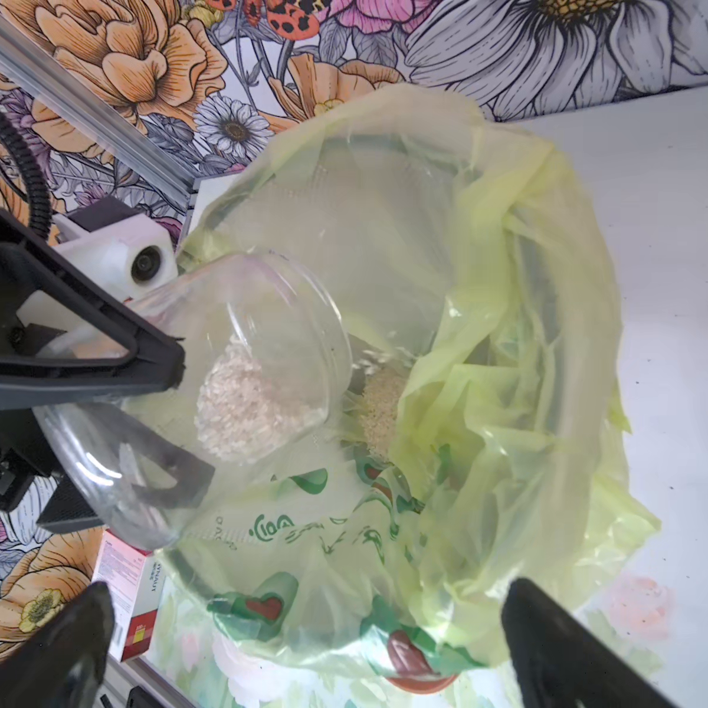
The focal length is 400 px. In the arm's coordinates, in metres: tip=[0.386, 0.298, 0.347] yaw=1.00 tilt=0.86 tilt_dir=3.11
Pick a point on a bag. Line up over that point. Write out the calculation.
Bag: at (351, 566)
Spot straight below the gripper: (494, 509)
Offset right in the image ≈ -0.024 m
Offset up in the image ≈ -0.008 m
Image right, in the arm's axes = (cos(yaw), sin(yaw)) = (cos(1.00), sin(1.00)) = (0.540, 0.841)
Image up, in the arm's axes = (-sin(yaw), cos(yaw)) = (-0.841, 0.540)
Move = offset right × image right + offset up × image up = -0.024 × (0.540, 0.841) + (-0.008) × (-0.841, 0.540) = (-0.006, -0.025) m
New position = tip + move = (0.386, 0.298) + (-0.006, -0.025) = (0.380, 0.273) m
Length of the move = √((-0.006)² + (-0.025)²) = 0.026 m
Lined up before the move (within 0.02 m)? 0.026 ≥ 0.02, so no
